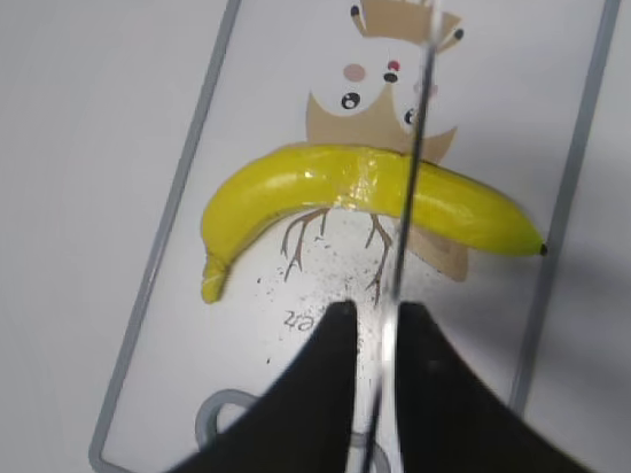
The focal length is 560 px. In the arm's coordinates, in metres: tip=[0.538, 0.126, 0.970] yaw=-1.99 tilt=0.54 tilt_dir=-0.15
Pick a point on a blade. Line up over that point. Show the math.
Blade: at (382, 380)
Going straight down, the gripper lands at: (427, 313)
Error right in the picture ≈ -0.024 m
Error up in the picture ≈ -0.036 m
Picture right, in the arm's axes = (cos(yaw), sin(yaw)) = (cos(-1.99), sin(-1.99)) = (-0.407, -0.913)
Picture up, in the arm's axes = (-sin(yaw), cos(yaw)) = (0.913, -0.407)
Move = error right × picture right + error up × picture up = -0.024 × (-0.407, -0.913) + (-0.036) × (0.913, -0.407) = (-0.023, 0.037) m
Goal = tip + move = (0.538, 0.126) + (-0.023, 0.037) = (0.515, 0.163) m
Length of the move = √((-0.023)² + 0.037²) = 0.044 m
Lined up already (within 0.02 m)? 0.044 ≥ 0.02, so no
